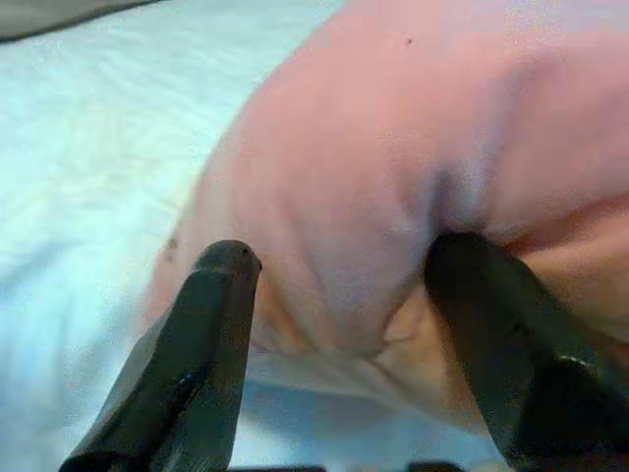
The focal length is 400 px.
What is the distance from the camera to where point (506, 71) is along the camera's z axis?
0.075m

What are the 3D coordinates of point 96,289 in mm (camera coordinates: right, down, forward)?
(-136, 35, 252)

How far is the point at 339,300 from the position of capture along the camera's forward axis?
3.78 inches

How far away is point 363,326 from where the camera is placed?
10.0cm

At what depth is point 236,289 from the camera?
0.256 feet

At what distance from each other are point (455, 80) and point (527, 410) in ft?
0.202

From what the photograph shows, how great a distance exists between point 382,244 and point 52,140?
400 millimetres

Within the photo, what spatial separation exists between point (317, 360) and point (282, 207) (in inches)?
1.81

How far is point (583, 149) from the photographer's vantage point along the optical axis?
0.074 m

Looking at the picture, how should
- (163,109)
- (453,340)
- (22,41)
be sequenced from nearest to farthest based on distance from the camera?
1. (453,340)
2. (163,109)
3. (22,41)

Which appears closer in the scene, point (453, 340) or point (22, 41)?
point (453, 340)

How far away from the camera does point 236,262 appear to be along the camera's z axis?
0.278 ft

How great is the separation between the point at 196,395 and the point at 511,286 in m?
0.060

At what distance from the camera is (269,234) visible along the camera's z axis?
0.103 meters

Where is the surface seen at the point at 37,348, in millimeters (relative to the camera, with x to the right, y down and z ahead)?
(-159, 66, 231)

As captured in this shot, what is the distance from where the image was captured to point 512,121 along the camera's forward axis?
7.6cm

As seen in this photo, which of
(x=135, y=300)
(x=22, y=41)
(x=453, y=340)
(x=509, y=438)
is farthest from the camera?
(x=22, y=41)

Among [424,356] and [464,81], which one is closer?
[464,81]

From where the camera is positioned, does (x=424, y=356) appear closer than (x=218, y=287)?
No

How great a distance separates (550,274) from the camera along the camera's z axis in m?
0.081

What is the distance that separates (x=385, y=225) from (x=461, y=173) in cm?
1.8

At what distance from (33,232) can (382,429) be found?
0.876 feet

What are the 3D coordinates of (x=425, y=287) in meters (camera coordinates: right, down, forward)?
(0.028, 0.013, 0.100)
